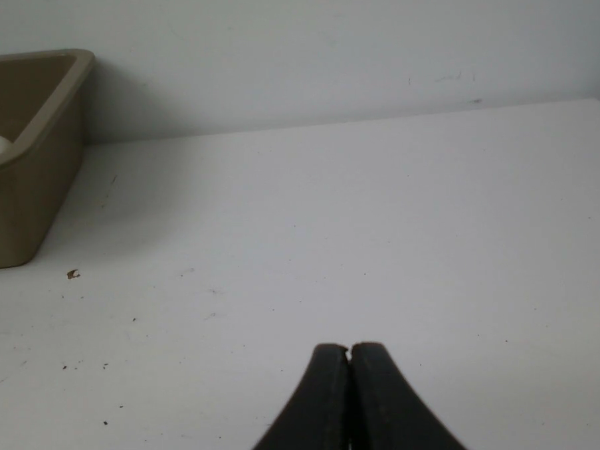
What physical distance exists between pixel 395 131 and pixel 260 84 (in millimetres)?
134

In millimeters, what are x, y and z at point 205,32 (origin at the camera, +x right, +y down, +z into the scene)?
(-83, -171, 543)

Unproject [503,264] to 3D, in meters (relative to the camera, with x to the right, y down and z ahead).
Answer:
(0.133, 0.026, 0.388)

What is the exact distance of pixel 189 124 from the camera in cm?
59.5

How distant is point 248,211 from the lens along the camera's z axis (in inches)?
18.53

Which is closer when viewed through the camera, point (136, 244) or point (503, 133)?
point (136, 244)

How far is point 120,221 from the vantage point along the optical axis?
0.474 m

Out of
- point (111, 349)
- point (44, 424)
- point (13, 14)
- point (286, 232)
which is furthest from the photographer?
point (13, 14)

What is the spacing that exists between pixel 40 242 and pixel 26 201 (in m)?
0.047

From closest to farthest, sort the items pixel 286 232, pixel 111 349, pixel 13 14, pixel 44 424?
1. pixel 44 424
2. pixel 111 349
3. pixel 286 232
4. pixel 13 14

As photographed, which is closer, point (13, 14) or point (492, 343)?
point (492, 343)

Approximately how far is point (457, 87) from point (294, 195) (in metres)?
0.217

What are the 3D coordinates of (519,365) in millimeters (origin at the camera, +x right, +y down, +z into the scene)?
(118, 75, 318)

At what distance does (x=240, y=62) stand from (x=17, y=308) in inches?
11.38

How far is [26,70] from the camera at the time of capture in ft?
1.763

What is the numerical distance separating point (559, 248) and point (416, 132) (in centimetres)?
20.1

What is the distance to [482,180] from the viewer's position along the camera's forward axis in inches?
18.77

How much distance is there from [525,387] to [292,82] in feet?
1.204

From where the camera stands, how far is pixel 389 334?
34.5 centimetres

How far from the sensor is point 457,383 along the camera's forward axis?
1.024 feet

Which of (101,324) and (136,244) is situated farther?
(136,244)

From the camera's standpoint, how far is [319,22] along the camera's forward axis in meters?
0.542

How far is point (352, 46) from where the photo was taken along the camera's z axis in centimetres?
55.6
